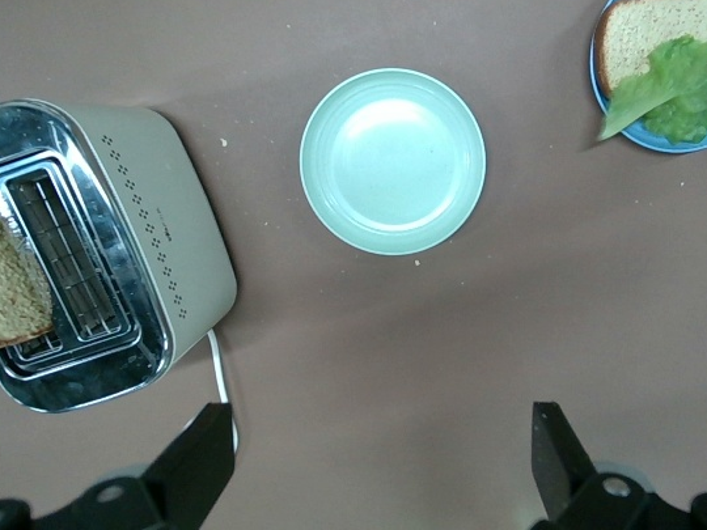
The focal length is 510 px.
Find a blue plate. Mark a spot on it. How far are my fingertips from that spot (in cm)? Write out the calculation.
Where the fingertips would meet: pixel (384, 413), depth: about 16.4 cm
Blue plate: pixel (393, 149), depth: about 55.7 cm
Ahead = object depth - fingertip depth = 55.7 - 16.4 = 39.3 cm
Right of the fingertips: about -1.5 cm
Down from the fingertips: about -14.1 cm
Total distance = sqrt(ahead^2 + right^2 + down^2) = sqrt(39.3^2 + (-1.5)^2 + (-14.1)^2) = 41.8 cm
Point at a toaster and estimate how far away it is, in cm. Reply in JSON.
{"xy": [100, 195], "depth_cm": 38.9}
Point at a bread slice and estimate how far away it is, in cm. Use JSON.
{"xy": [635, 25], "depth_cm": 50.5}
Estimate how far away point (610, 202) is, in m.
0.57
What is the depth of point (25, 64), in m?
0.54
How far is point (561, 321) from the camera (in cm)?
60.1
